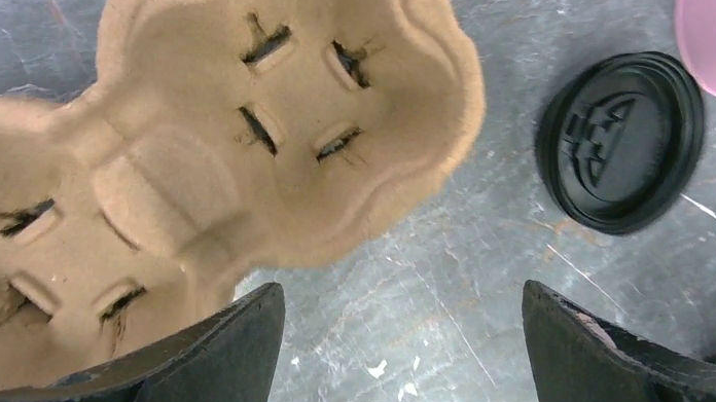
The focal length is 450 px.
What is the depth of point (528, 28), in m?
0.226
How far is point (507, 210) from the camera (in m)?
0.248
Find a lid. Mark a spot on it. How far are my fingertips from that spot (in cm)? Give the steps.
Where the fingertips would meet: at (401, 291), depth ≈ 14.9 cm
Lid: at (619, 136), depth ≈ 23.3 cm
Ahead = object depth − fingertip depth = 23.3 − 14.9 = 8.4 cm
Right of the fingertips ≈ 11.4 cm
Down from the fingertips ≈ -7.1 cm
Total distance = √(ahead² + right² + down²) = √(8.4² + 11.4² + (-7.1)²) = 15.8 cm
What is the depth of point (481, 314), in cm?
26.1
